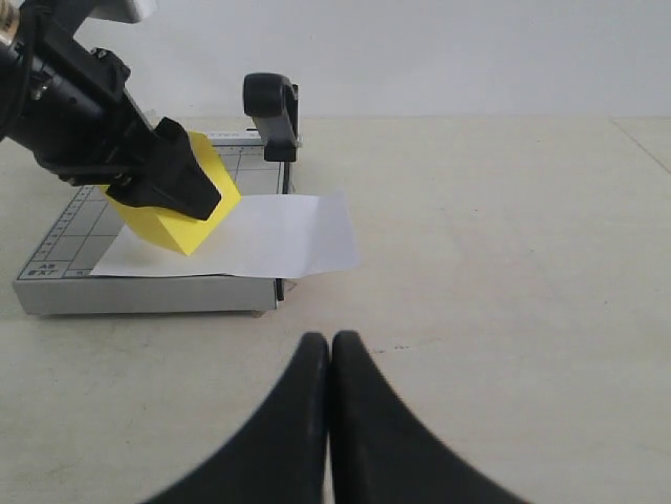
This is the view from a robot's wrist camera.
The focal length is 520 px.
[INFO] the paper near (299, 236) camera range: 15.7 inches
[INFO] camera-to-yellow cube near (174, 226) distance: 13.6 inches
[INFO] pixel (28, 204) depth: 19.8 inches
